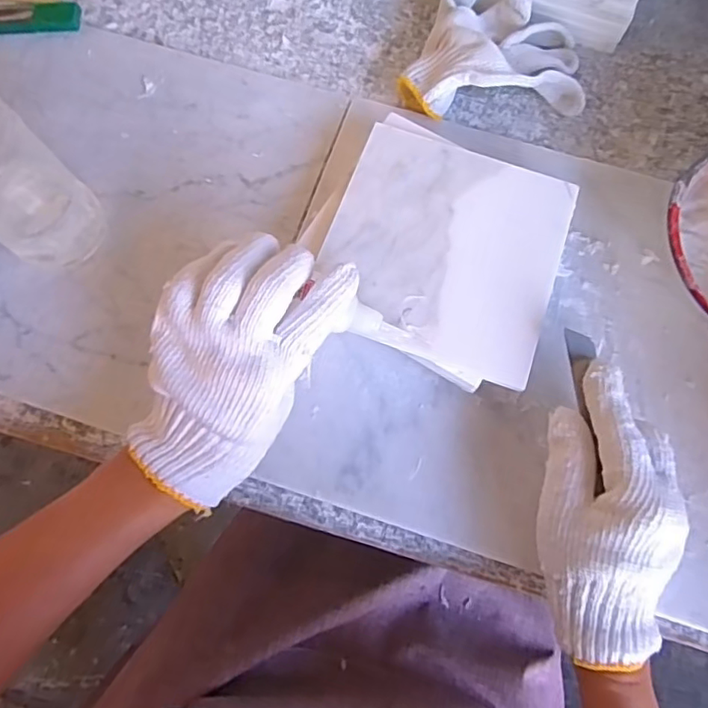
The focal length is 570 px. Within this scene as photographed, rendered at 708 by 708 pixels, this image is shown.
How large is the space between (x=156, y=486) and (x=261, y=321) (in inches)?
4.13

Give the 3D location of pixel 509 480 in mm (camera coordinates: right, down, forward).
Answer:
(101, 80, 377)

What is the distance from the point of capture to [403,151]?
0.393m

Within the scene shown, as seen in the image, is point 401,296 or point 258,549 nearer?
point 401,296

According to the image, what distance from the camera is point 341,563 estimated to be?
495 millimetres

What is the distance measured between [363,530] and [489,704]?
173 millimetres

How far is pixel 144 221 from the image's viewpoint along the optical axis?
0.428 metres

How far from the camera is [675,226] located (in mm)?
368

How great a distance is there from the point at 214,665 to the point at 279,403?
23.1 cm

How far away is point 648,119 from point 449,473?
33.8 centimetres

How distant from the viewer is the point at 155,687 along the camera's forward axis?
43.4cm

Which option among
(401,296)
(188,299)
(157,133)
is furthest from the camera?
(157,133)

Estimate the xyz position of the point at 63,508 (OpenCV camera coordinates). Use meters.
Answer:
(-0.153, 0.080, 0.321)

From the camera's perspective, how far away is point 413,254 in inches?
14.82

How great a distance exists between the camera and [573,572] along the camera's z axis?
31.7 centimetres

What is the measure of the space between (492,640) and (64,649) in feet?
3.003

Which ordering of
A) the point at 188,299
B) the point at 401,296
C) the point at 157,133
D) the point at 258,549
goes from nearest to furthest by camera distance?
the point at 188,299, the point at 401,296, the point at 157,133, the point at 258,549

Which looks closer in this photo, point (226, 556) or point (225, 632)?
point (225, 632)

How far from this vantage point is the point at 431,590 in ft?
1.587

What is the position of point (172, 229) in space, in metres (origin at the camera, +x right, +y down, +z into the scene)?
(-0.135, -0.094, 0.426)

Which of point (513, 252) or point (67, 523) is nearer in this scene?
point (67, 523)

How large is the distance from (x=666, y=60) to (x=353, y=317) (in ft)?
1.259

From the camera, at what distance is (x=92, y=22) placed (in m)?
0.482
